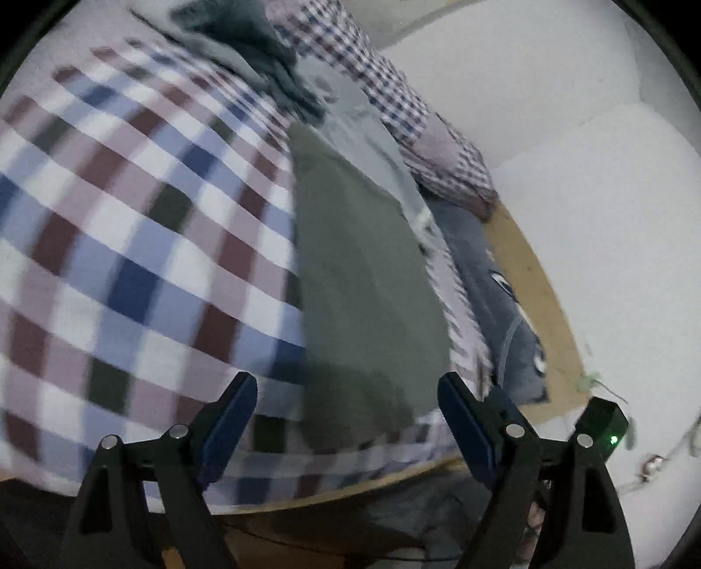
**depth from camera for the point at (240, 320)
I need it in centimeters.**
14.1 centimeters

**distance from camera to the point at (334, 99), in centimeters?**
50.5 centimeters

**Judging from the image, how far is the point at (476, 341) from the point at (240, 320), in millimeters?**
698 millimeters

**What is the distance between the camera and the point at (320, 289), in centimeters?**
19.3 centimeters

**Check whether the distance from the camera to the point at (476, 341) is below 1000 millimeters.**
yes

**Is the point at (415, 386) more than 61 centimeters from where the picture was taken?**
no

